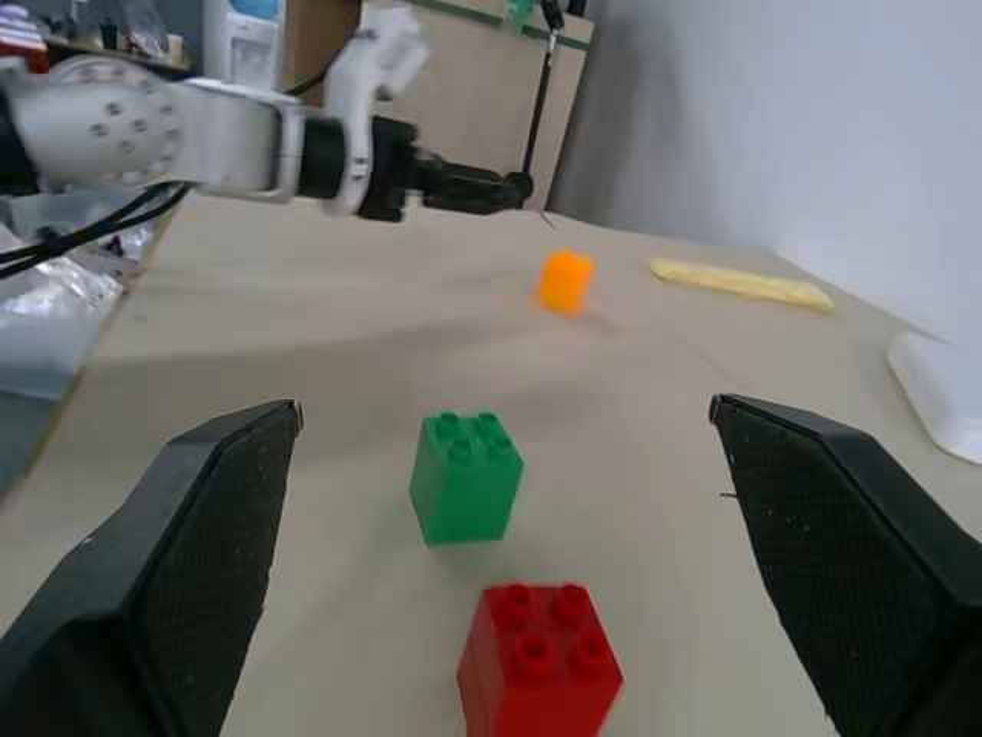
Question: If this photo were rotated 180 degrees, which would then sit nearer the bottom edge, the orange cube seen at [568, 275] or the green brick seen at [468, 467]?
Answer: The orange cube

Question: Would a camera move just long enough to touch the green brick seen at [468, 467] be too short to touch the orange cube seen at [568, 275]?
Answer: Yes

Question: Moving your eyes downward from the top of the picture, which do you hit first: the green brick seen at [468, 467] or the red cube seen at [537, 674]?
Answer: The green brick

